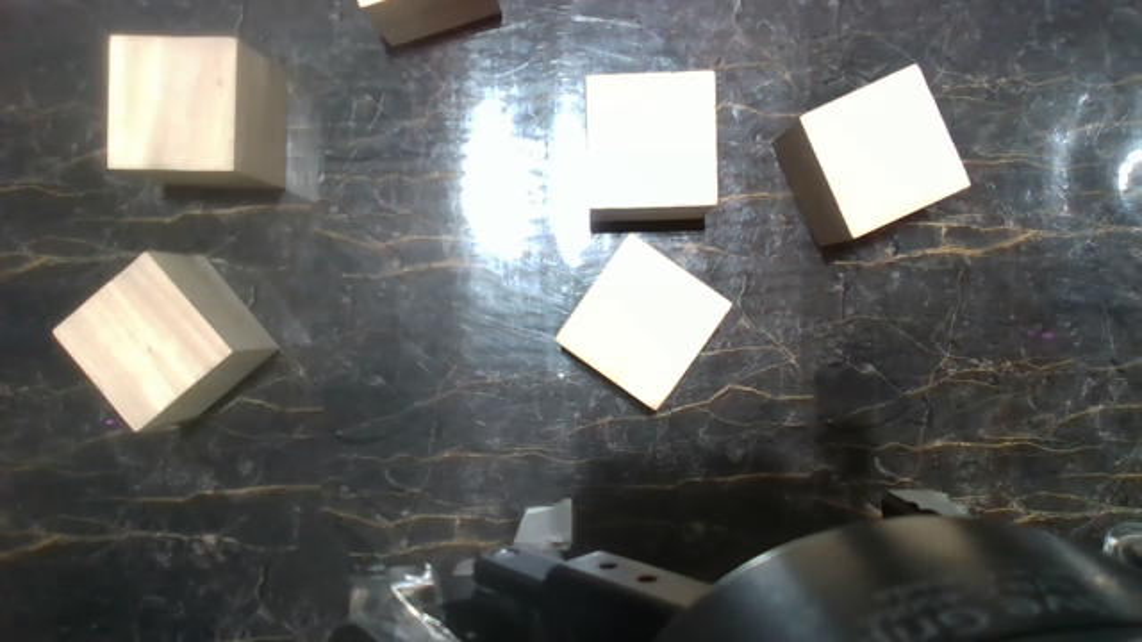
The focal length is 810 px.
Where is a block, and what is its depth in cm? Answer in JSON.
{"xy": [165, 339], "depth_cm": 36.8}
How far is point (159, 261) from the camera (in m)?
0.373
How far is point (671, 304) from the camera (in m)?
0.366
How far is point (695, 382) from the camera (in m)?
0.425
